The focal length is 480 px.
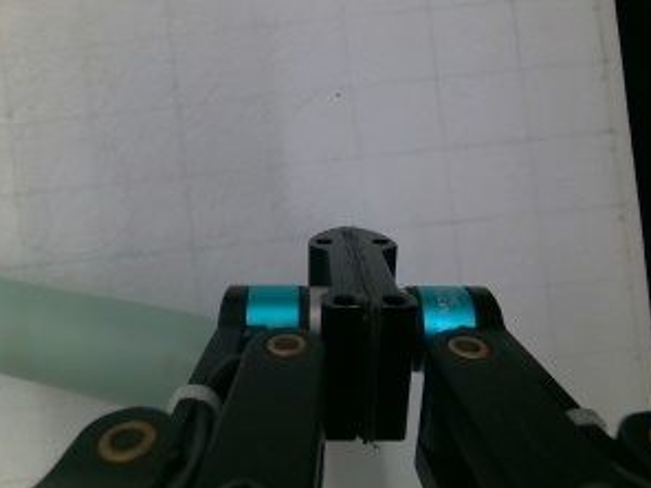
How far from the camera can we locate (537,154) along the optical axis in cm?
13.4

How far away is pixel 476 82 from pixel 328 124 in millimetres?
42

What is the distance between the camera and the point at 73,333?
0.337 feet

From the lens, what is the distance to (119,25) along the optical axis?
0.427ft

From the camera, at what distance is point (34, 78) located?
0.129 meters

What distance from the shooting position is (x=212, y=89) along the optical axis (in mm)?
131

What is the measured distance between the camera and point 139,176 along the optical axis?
13.0cm

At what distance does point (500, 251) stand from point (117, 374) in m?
0.102

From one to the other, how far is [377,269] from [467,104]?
7.3 cm

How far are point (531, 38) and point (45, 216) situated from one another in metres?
0.144

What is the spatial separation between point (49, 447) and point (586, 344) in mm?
151

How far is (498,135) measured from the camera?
0.439 feet

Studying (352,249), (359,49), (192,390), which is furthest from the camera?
(359,49)

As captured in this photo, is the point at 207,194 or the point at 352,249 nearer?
the point at 352,249

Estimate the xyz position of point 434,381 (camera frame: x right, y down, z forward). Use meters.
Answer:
(0.015, 0.019, 0.067)

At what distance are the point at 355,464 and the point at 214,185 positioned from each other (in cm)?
8.6

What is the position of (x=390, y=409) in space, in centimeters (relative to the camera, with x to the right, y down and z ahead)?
(1.0, 2.6, 7.4)

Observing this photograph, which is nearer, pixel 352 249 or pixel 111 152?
pixel 352 249

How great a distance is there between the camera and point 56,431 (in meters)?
0.128

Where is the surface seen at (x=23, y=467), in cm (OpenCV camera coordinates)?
(-8.4, 6.2, 12.7)

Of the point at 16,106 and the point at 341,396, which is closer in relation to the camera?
the point at 341,396

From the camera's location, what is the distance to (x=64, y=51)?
12.9cm

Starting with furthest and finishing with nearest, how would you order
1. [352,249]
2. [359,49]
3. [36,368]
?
[359,49]
[36,368]
[352,249]
